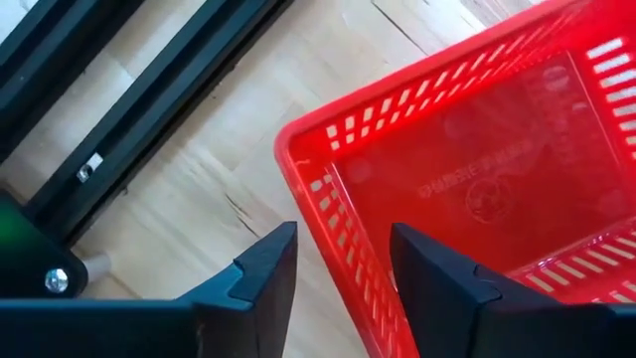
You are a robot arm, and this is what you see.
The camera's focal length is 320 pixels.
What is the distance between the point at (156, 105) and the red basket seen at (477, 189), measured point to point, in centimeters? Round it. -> roughly 15 centimeters
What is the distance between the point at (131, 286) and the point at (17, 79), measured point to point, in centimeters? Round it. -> roughly 11 centimeters
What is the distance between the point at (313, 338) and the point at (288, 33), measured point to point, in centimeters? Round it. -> roughly 15 centimeters
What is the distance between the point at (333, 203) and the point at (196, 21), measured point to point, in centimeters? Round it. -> roughly 10 centimeters
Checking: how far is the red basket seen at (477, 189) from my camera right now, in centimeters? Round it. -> roughly 15 centimeters
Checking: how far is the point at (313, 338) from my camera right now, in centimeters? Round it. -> roughly 15 centimeters
